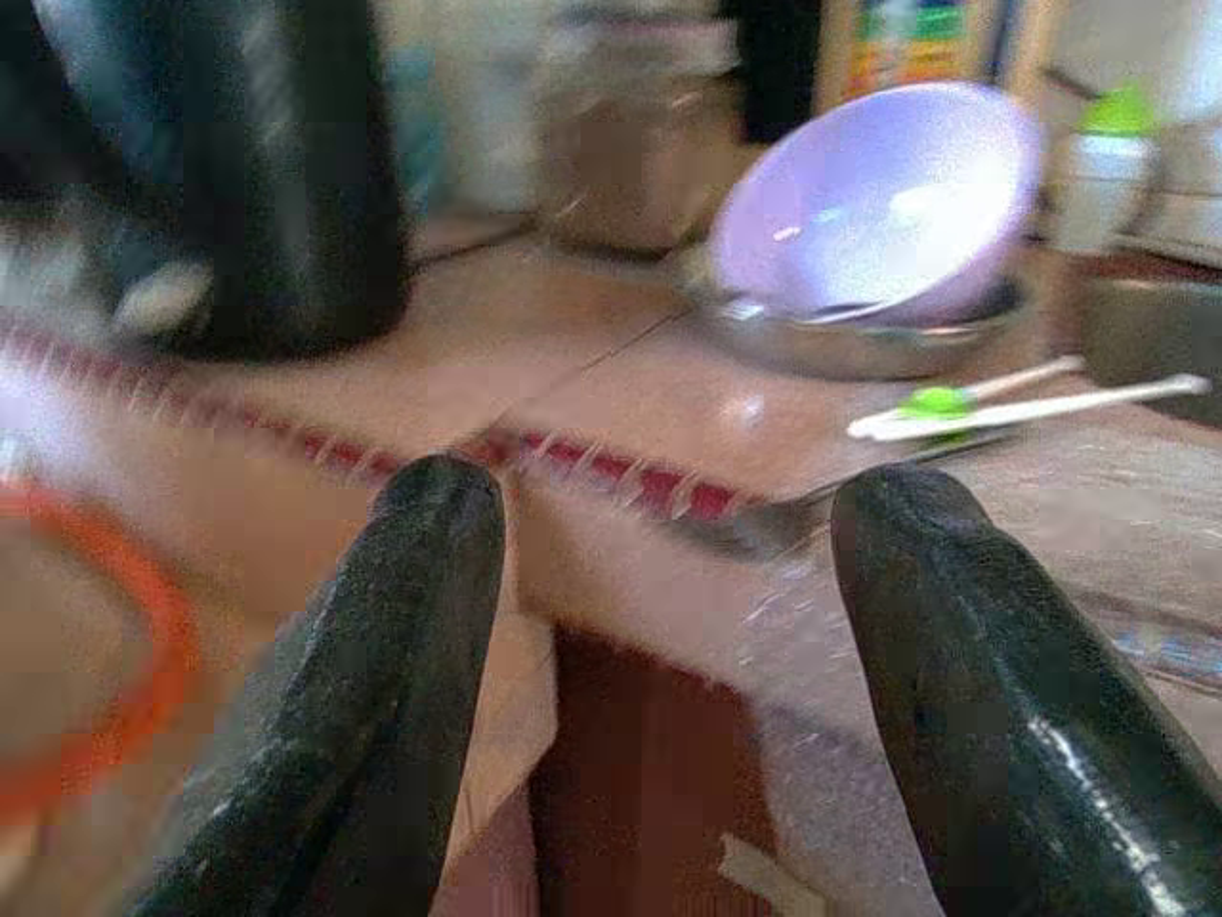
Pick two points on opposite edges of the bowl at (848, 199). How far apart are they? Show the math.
Real span ≈ 14.5 cm
Endpoints: (730, 194), (1028, 209)
Span in pixels = √((1028 - 730)² + (209 - 194)²) = 298 px
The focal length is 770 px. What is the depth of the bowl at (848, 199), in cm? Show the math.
Depth = focal length × real span / span in pixels = 770 × 14.5 / 298 = 37.5 cm
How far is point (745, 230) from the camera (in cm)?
39.7
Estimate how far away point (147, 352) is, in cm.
33.1
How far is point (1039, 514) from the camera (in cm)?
25.2
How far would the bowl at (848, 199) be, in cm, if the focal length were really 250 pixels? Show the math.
Depth = focal length × real span / span in pixels = 250 × 14.5 / 298 = 12.2 cm
